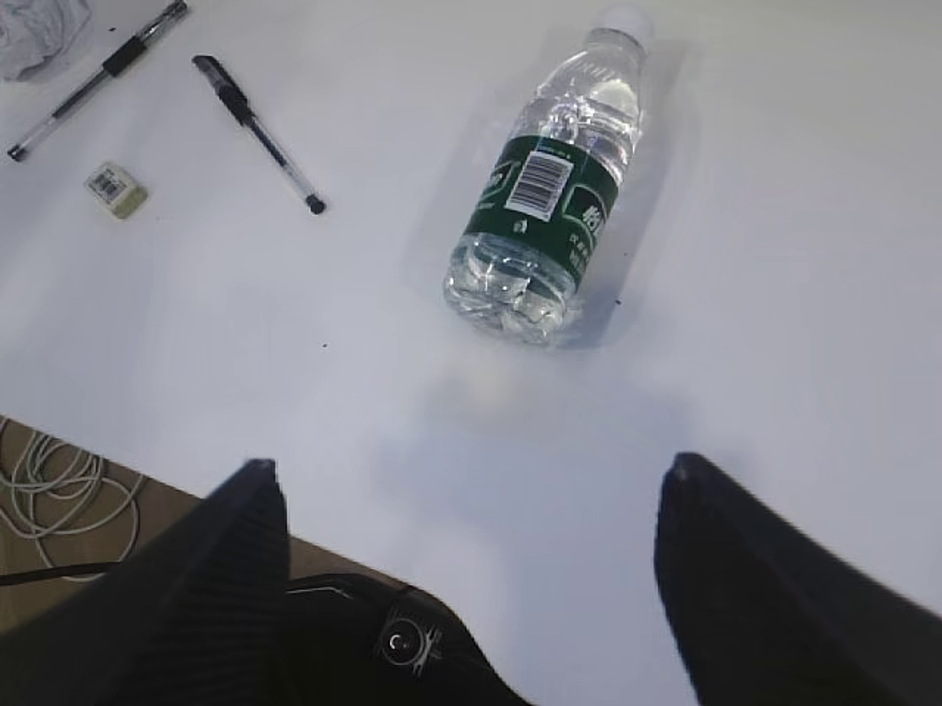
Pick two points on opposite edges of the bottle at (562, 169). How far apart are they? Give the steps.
Physical span ≈ 5.6 cm
Opposite edges: (506, 148), (617, 190)
Span in the image = √((617 − 506)² + (190 − 148)²) = 119 px
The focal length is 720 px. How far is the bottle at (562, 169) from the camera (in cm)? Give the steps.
Depth = focal length × physical span ÷ span in the image = 720 × 5.6 ÷ 119 = 33.9 cm
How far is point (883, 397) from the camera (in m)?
0.32
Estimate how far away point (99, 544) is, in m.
1.19
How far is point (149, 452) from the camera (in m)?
0.38
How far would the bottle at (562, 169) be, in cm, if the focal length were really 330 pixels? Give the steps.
Depth = focal length × physical span ÷ span in the image = 330 × 5.6 ÷ 119 = 15.5 cm
